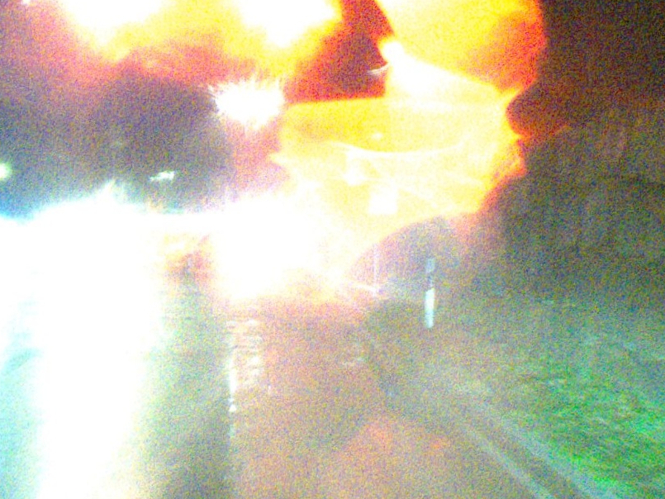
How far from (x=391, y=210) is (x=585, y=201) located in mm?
15340

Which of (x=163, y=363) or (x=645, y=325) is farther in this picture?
(x=163, y=363)

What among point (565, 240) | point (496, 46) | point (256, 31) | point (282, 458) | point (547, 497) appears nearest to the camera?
point (547, 497)

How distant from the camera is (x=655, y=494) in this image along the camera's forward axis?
764cm

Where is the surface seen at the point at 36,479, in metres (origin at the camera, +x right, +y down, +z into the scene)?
(-1.83, 1.35, 8.19)

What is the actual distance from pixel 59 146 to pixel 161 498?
31.2m

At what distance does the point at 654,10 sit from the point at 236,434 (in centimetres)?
1761

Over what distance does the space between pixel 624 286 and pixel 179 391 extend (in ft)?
13.9

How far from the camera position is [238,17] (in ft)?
93.3

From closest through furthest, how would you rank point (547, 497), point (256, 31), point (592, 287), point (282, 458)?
point (547, 497) → point (282, 458) → point (592, 287) → point (256, 31)

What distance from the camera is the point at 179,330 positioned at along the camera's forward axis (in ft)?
65.3

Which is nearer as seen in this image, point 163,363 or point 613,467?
point 613,467

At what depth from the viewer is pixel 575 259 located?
13563 mm

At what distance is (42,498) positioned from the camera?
7.54m

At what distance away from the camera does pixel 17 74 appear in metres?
37.5

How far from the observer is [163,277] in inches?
1577

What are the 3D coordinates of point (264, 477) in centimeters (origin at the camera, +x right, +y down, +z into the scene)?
(-42, 134, 824)

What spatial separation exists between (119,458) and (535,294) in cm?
746

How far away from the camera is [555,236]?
47.0ft

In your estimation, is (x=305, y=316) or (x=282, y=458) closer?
(x=282, y=458)

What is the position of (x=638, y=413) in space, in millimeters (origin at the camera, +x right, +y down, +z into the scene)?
(2323, 1190, 10244)

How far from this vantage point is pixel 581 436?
382 inches

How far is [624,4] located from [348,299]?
342 inches
